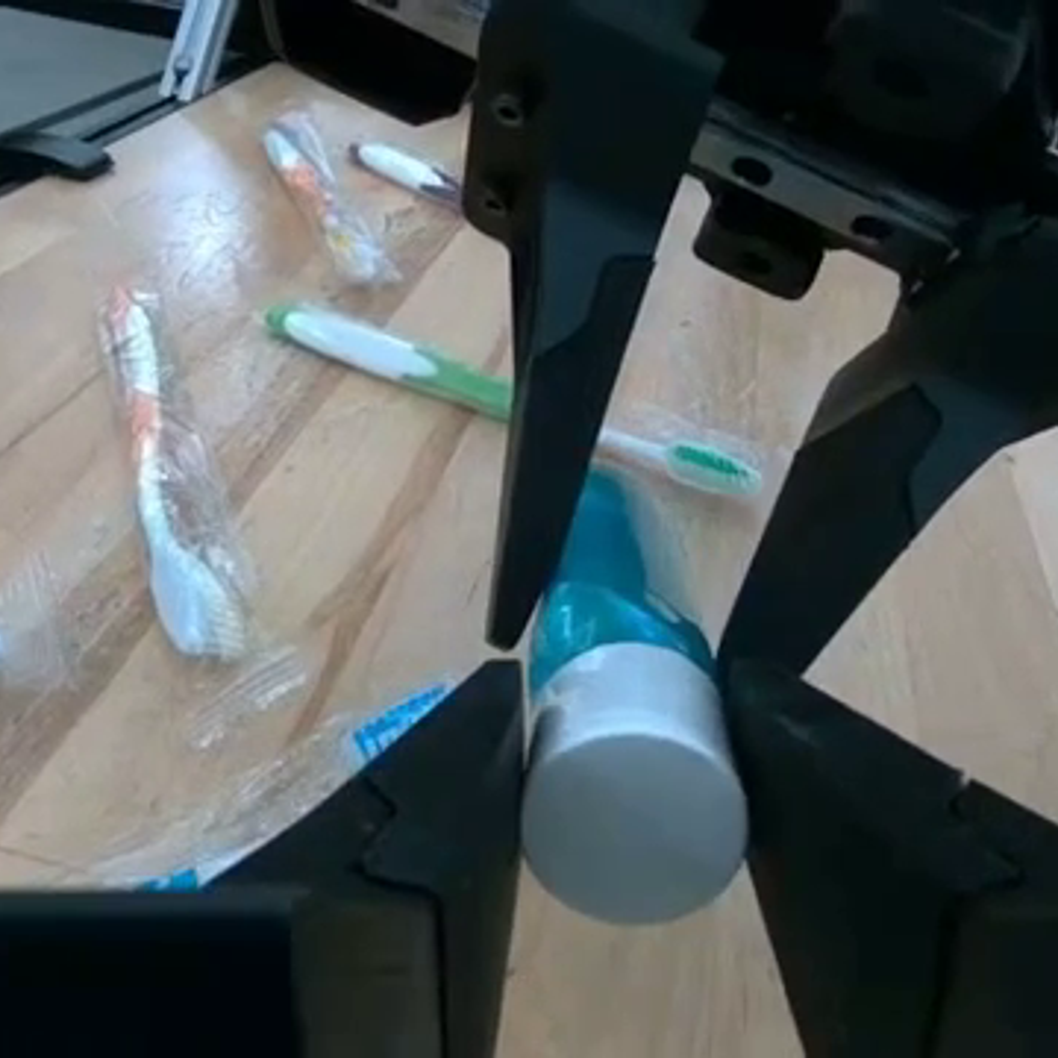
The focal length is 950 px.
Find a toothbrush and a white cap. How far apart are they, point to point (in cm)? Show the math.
Toothbrush: pixel (312, 327), depth ≈ 33.4 cm
White cap: pixel (633, 827), depth ≈ 9.1 cm
Difference across the image ≈ 13.3 cm
Depth difference = 33.4 - 9.1 = 24.3 cm
Distance = √(difference across the image² + depth difference²) = √(13.3² + 24.3²) = 27.7 cm
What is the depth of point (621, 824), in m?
0.091
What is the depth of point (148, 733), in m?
0.204
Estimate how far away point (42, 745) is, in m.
0.198
